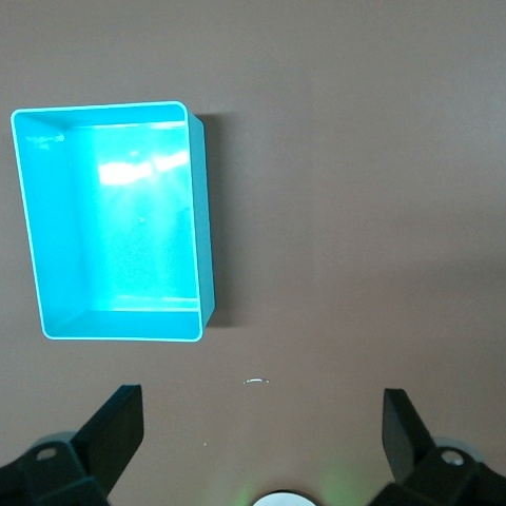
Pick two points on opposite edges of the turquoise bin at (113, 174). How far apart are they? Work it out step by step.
Physical span ≈ 24.9 cm
Opposite edges: (28, 230), (208, 218)
Span in the image = √((208 − 28)² + (230 − 218)²) = 180 px
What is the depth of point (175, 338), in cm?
57.8
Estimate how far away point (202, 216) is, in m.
0.593
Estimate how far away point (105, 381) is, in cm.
71.0
